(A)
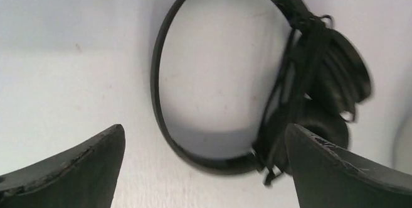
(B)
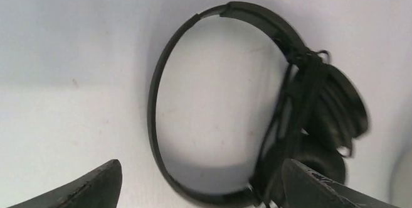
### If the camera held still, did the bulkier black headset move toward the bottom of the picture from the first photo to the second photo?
yes

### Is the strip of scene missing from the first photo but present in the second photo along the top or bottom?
top

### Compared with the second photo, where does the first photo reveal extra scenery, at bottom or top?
bottom

